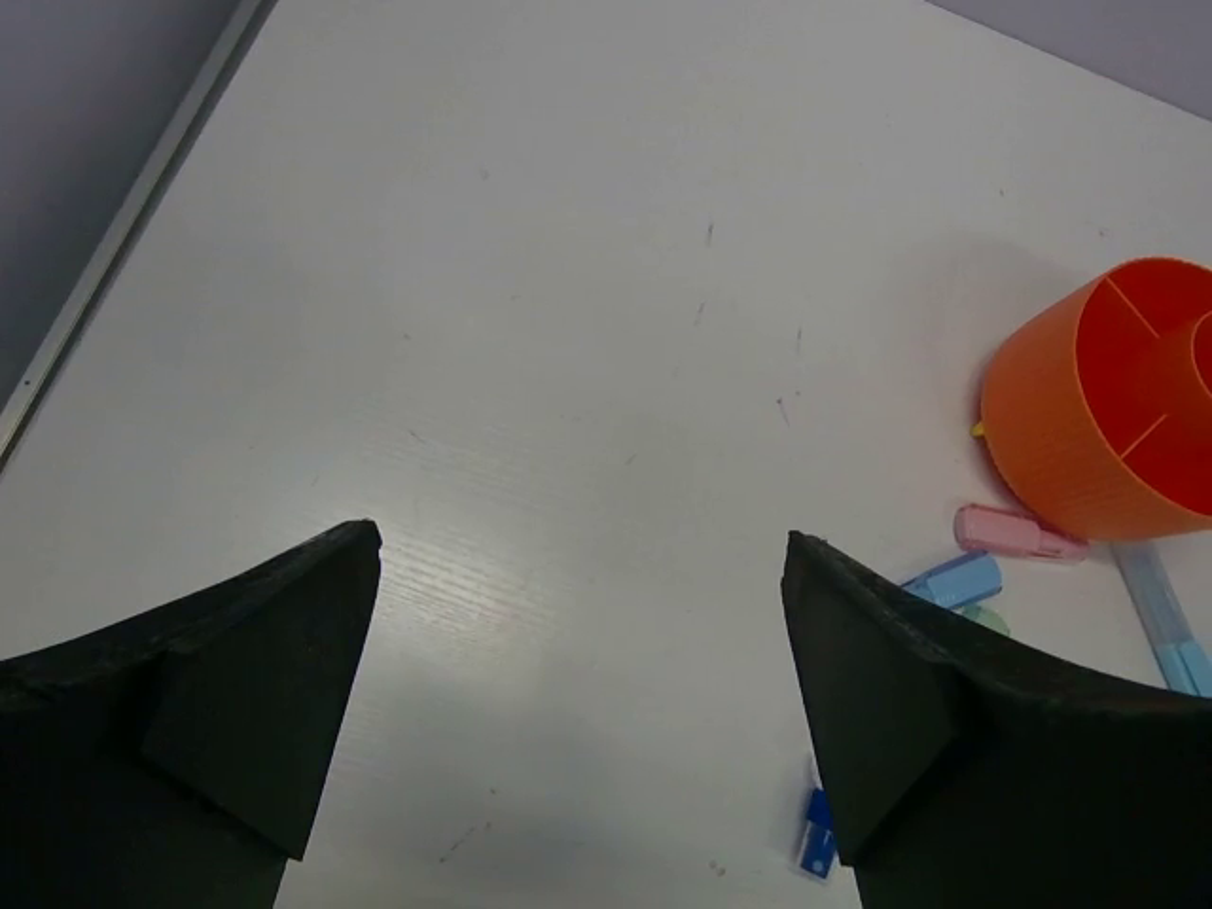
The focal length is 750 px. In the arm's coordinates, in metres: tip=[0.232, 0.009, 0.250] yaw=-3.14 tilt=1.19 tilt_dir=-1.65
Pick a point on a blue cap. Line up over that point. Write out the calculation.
Blue cap: pixel (970, 578)
Going straight down, the gripper lands at: (499, 634)
Offset right in the picture ≈ 0.262 m
Offset up in the picture ≈ 0.036 m
Picture right, in the arm's axes = (cos(yaw), sin(yaw)) = (cos(-3.14), sin(-3.14)) = (-1.000, -0.002)
Picture up, in the arm's axes = (-sin(yaw), cos(yaw)) = (0.002, -1.000)
Move = offset right × picture right + offset up × picture up = 0.262 × (-1.000, -0.002) + 0.036 × (0.002, -1.000) = (-0.262, -0.037) m
Target = tip + move = (0.232, 0.009) + (-0.262, -0.037) = (-0.030, -0.028) m
Length of the move = √((-0.262)² + (-0.037)²) = 0.265 m
Lined up before moving (within 0.02 m)? 0.265 ≥ 0.02, so no
